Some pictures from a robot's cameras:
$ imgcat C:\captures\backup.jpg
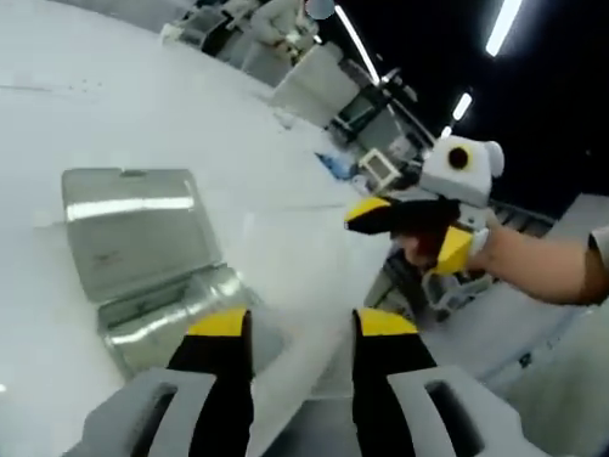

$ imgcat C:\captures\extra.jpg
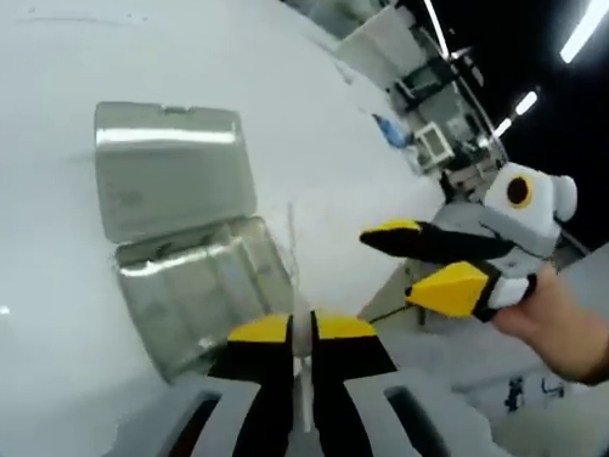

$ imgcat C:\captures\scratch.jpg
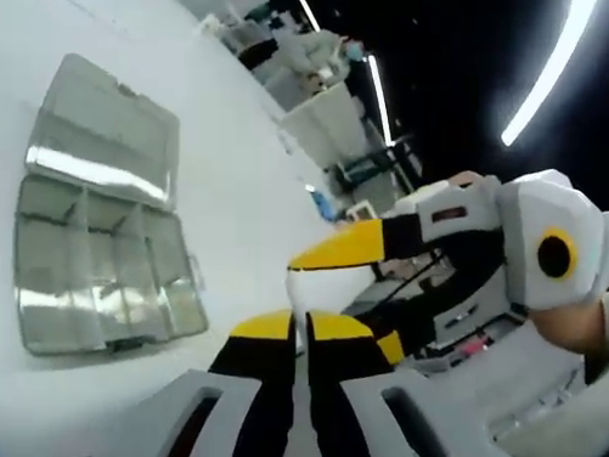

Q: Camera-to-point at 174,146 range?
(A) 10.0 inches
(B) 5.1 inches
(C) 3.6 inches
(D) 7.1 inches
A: A
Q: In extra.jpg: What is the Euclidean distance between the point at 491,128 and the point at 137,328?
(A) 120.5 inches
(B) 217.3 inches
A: B
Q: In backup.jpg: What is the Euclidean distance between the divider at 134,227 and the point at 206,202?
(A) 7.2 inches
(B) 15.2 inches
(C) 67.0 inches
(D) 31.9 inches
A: A
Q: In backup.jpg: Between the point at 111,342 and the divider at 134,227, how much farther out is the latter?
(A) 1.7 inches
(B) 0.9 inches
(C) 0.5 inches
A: A
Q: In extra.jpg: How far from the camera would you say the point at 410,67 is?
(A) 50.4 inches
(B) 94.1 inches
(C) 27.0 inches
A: A
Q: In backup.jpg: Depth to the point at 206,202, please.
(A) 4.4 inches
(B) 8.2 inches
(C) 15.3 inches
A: C
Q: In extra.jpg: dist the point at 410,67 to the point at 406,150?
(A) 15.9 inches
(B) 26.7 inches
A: B
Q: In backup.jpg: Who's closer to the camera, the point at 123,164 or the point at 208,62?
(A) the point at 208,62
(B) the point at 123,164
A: B
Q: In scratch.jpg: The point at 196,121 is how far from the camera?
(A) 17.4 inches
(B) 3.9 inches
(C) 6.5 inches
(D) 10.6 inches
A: A
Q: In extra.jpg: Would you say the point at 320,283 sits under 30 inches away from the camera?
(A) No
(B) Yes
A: B
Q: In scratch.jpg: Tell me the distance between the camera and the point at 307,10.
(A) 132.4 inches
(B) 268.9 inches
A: A
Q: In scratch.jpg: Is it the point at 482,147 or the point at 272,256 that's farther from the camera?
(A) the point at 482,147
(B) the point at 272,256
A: A
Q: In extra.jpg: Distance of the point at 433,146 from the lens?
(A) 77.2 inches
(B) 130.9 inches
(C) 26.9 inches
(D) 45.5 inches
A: D
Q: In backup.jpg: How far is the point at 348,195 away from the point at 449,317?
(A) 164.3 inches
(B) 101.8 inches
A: B
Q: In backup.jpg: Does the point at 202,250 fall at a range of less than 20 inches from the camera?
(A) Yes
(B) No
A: A
